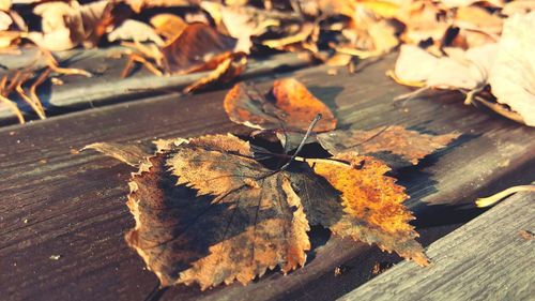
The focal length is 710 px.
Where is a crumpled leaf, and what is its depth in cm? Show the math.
Pixel: (257, 211)
Opposite edges: (132, 211), (404, 208)
Size in pixels = sqrt((404 - 132)^2 + (211 - 208)^2) = 272 px
Physical size ≈ 5.7 cm
Distance from the camera = focal length * physical size / size in pixels = 710 * 5.7 / 272 = 14.9 cm
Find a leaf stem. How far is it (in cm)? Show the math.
Pixel: (302, 141)
Opposite edges: (284, 169), (320, 114)
Size in pixels = sqrt((320 - 284)^2 + (169 - 114)^2) = 66 px
Physical size ≈ 1.5 cm
Distance from the camera = focal length * physical size / size in pixels = 710 * 1.5 / 66 = 16.1 cm
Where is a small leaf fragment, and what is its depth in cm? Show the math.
Pixel: (385, 141)
Opposite edges: (318, 139), (458, 136)
Size in pixels = sqrt((458 - 318)^2 + (139 - 136)^2) = 140 px
Physical size ≈ 3.5 cm
Distance from the camera = focal length * physical size / size in pixels = 710 * 3.5 / 140 = 17.8 cm
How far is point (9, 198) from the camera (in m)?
0.160
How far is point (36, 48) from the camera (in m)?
0.232
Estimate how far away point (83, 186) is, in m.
0.164
